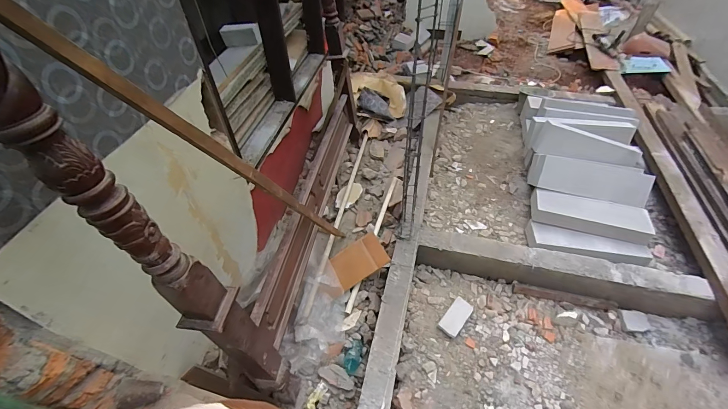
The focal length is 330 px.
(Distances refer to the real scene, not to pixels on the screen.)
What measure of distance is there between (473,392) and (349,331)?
639 millimetres

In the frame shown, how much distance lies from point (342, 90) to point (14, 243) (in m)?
1.84

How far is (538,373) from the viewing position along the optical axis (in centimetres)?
155.4

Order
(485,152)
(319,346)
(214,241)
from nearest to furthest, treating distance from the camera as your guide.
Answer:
(214,241)
(319,346)
(485,152)

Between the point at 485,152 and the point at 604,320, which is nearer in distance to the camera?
the point at 604,320

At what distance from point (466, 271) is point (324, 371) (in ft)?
3.15

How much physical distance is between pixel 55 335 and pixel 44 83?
0.58 meters

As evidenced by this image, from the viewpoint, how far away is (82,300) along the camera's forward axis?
0.83 meters

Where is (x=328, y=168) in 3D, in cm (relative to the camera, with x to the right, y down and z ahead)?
(-21.6, -22.1, 199.4)

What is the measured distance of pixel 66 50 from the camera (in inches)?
20.20

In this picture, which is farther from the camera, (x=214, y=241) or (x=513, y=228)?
(x=513, y=228)

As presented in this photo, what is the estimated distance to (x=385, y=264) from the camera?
1805 millimetres

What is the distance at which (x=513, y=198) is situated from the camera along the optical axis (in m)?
2.30

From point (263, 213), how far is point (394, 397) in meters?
1.15

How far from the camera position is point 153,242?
0.70 metres

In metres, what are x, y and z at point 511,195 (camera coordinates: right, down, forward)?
(1.052, -0.067, 2.320)

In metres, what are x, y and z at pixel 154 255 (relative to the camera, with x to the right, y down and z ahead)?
(-0.457, 0.111, 0.710)

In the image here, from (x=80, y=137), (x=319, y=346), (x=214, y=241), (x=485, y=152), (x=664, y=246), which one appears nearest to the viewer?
(x=80, y=137)

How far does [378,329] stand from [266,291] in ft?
1.93

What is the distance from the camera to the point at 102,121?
32.49 inches

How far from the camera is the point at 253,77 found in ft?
5.93

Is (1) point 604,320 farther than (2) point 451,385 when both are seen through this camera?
Yes

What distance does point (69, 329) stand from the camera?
80.9 centimetres
